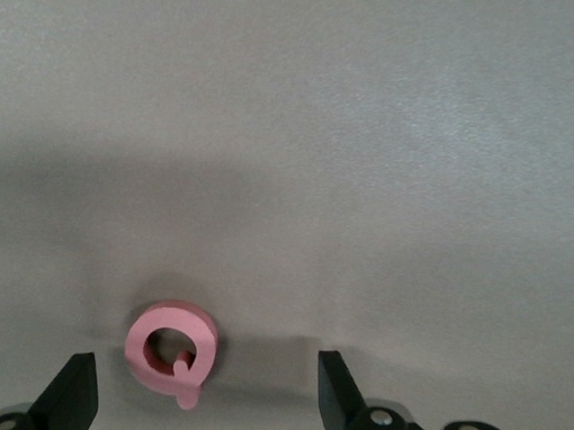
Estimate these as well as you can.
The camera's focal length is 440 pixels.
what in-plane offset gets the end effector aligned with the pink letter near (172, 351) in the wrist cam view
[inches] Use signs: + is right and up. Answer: [-0.5, 0.3]
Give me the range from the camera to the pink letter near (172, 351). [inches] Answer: 6.4
